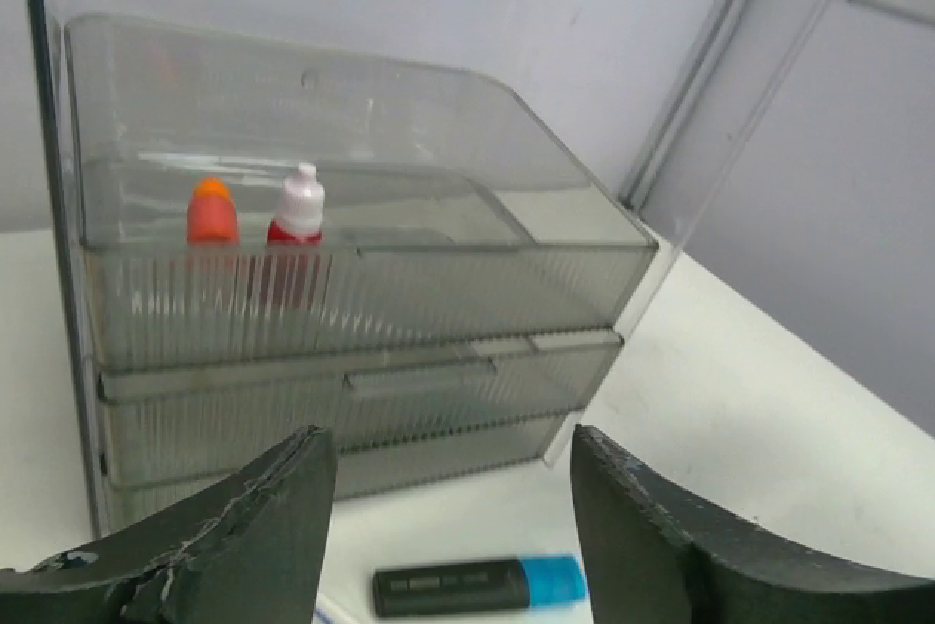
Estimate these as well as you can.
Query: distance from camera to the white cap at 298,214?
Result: 24.1 cm
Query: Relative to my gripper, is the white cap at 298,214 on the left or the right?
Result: Left
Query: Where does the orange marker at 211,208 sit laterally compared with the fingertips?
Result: 10.3 cm to the left
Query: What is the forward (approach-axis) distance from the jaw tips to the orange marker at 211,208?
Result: 14.0 cm
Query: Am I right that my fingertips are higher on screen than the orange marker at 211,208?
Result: No
